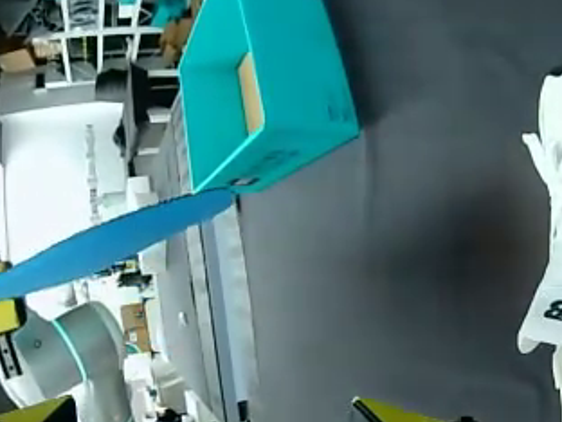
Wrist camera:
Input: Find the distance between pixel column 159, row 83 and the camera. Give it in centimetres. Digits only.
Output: 390.4
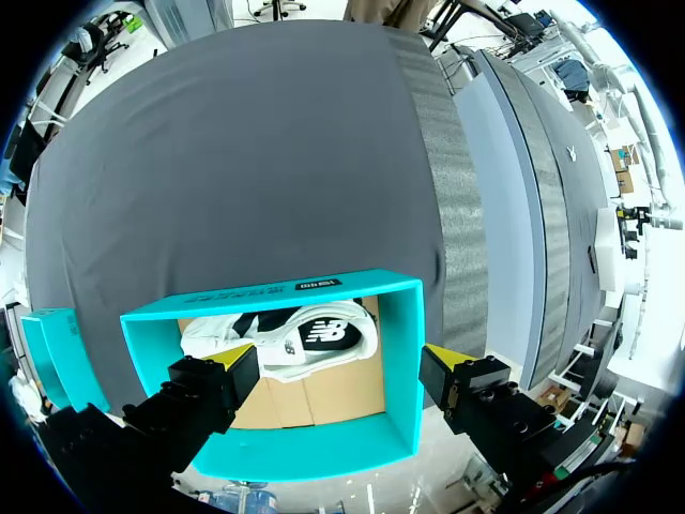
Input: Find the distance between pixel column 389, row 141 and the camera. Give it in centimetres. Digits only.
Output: 36.2
